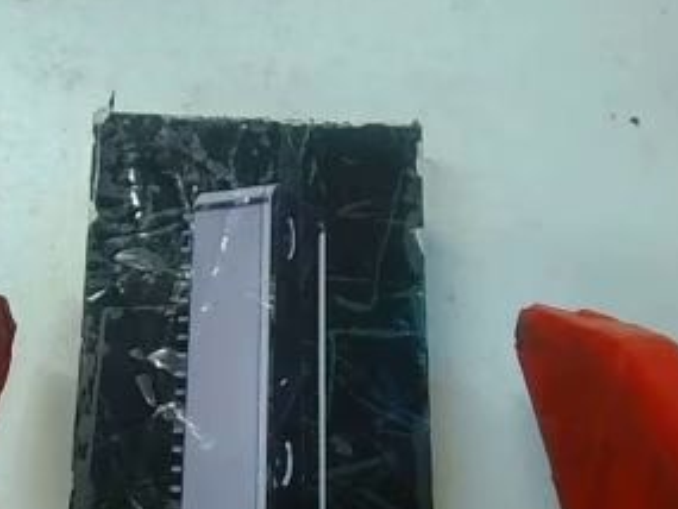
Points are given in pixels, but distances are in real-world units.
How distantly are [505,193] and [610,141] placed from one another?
0.086 feet

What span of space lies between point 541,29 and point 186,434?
0.119 meters

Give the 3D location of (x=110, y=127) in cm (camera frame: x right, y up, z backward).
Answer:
(-3.7, 2.0, -11.8)

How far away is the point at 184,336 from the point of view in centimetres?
10.9

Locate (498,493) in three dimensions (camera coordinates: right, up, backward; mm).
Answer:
(30, -45, -132)

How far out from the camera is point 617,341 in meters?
0.098

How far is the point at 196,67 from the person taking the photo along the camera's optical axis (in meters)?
0.155

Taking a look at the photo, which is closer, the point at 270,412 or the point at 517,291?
the point at 270,412

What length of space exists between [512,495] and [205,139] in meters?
0.085

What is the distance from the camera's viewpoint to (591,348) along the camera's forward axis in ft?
0.335

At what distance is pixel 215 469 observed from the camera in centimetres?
10.3

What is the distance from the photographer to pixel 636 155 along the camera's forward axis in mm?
162

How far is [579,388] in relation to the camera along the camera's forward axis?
0.104 metres

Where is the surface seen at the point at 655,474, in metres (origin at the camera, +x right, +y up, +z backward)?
(0.037, -0.026, -0.084)

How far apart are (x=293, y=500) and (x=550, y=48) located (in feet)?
0.377

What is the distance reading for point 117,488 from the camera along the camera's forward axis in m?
0.100

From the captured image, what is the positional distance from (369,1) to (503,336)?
78 mm

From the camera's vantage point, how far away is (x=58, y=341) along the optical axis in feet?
0.427

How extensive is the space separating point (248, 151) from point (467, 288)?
53 mm

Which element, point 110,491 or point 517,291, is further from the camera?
point 517,291
